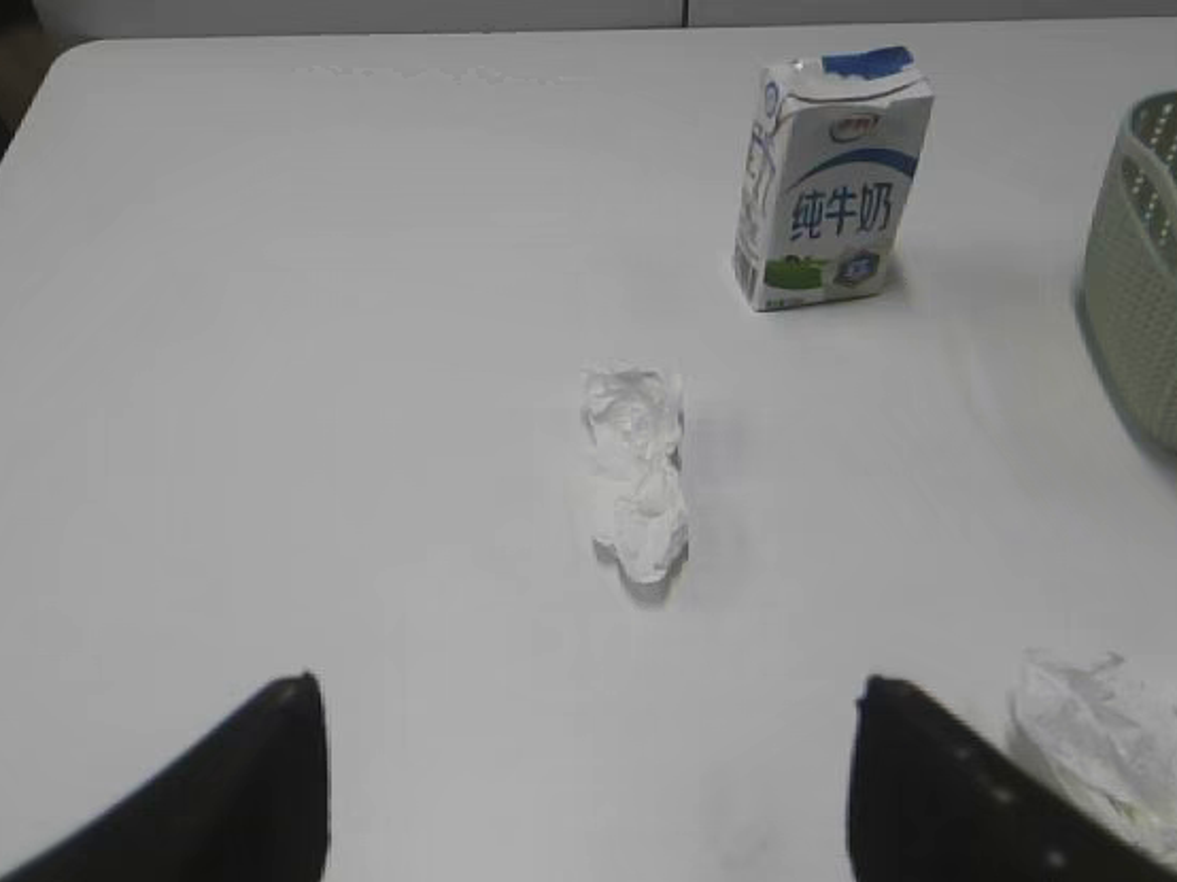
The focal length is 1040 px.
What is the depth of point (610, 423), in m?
0.429
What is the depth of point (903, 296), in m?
0.505
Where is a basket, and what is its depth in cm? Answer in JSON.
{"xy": [1165, 245], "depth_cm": 41.3}
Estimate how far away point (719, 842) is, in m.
0.340
